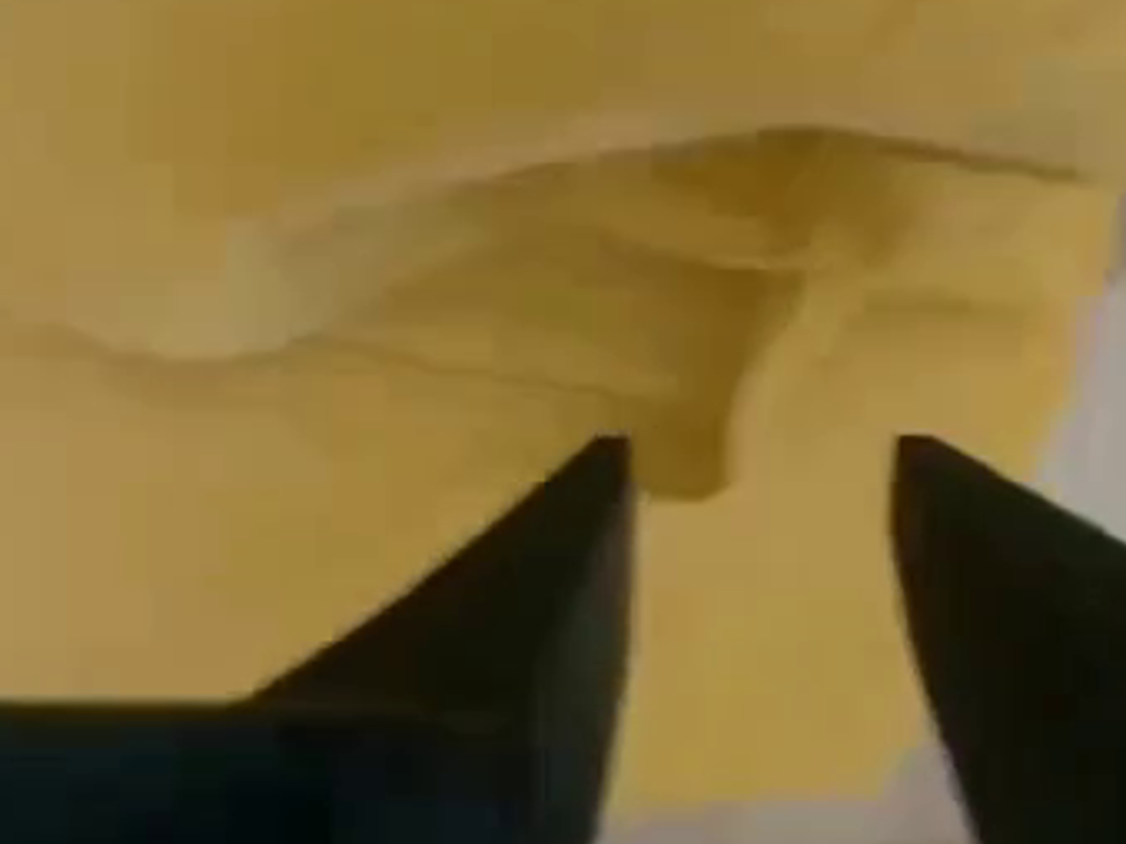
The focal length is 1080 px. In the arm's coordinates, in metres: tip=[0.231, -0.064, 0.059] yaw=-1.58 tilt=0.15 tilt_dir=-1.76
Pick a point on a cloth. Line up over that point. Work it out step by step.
Cloth: pixel (323, 94)
Spot straight below the gripper: (668, 266)
Error right in the image ≈ -0.048 m
Error up in the image ≈ 0.028 m
Image right, in the arm's axes = (cos(yaw), sin(yaw)) = (cos(-1.58), sin(-1.58)) = (-0.009, -1.000)
Image up, in the arm's axes = (-sin(yaw), cos(yaw)) = (1.000, -0.009)
Move = error right × image right + error up × image up = -0.048 × (-0.009, -1.000) + 0.028 × (1.000, -0.009) = (0.028, 0.048) m
Target = tip + move = (0.231, -0.064) + (0.028, 0.048) = (0.259, -0.016) m
Distance to move = √(0.028² + 0.048²) = 0.056 m
Lined up to begin with (within 0.02 m)? 0.056 ≥ 0.02, so no
